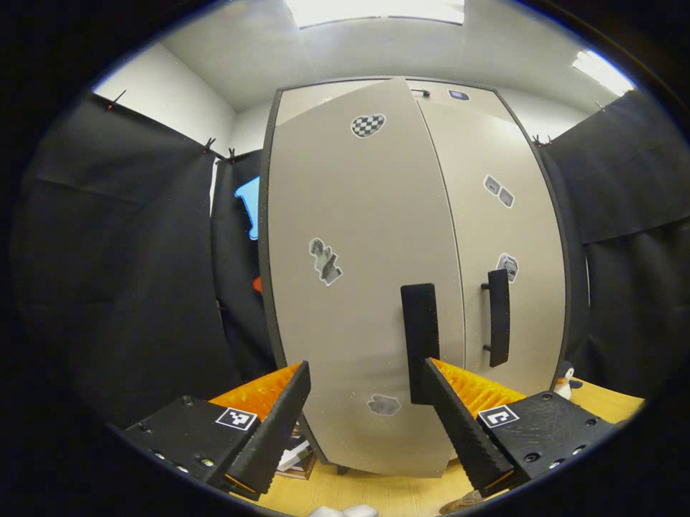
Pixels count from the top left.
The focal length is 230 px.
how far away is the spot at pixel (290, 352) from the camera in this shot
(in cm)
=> 29.0
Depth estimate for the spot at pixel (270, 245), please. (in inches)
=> 12.3
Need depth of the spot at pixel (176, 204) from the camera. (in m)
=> 0.689
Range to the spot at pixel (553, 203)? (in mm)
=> 254
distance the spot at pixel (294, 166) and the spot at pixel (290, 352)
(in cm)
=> 29.5
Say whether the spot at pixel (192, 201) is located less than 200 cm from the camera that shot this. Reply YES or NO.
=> YES
